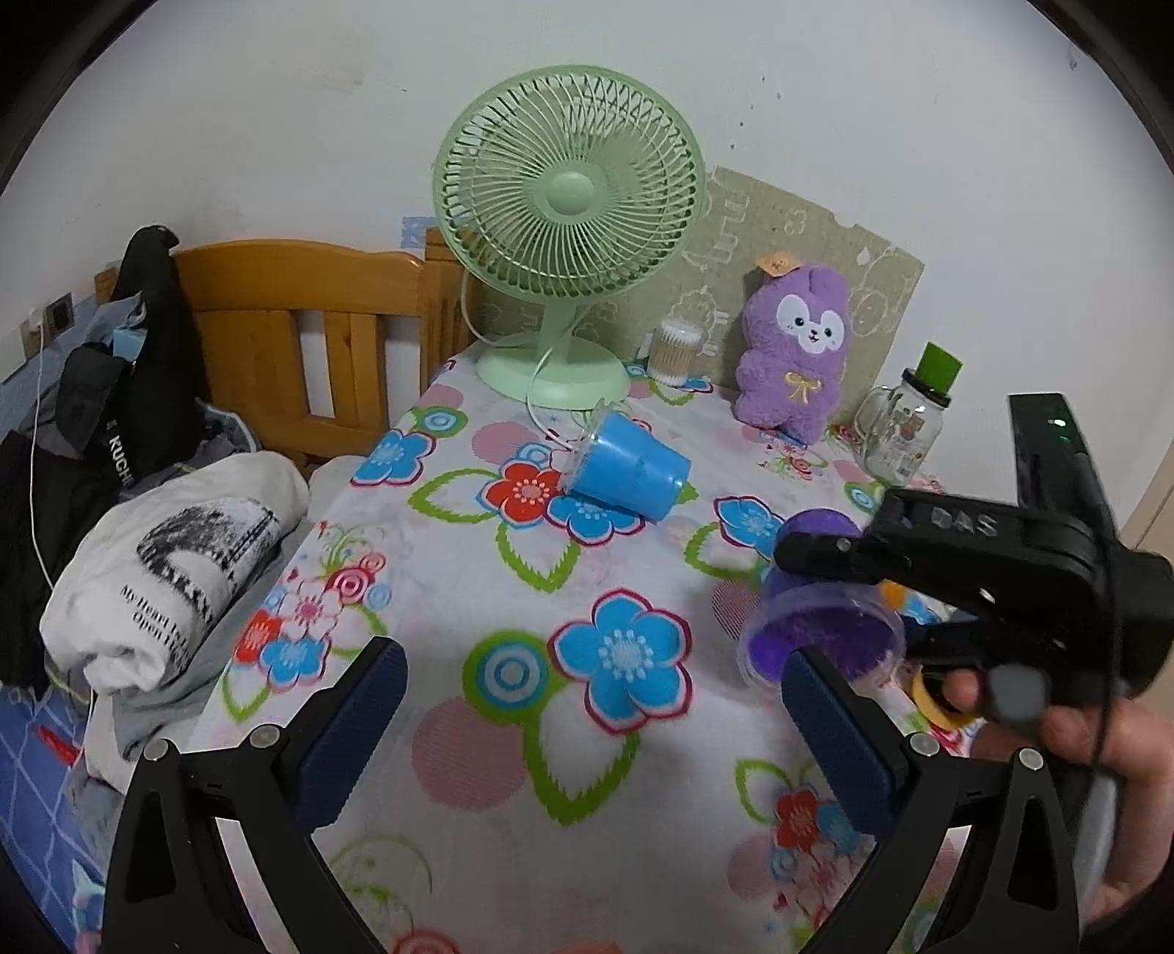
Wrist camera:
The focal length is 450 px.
Q1. What would you say the width of the blue cup at (628, 470) is? Reply in plain English.
A1. 7.1 cm, roughly.

Q2. If I drew a straight line from the floral tablecloth at (514, 588) to the green fan at (566, 221), how long would it be? Reply in plain English.
A2. It's about 26.7 cm.

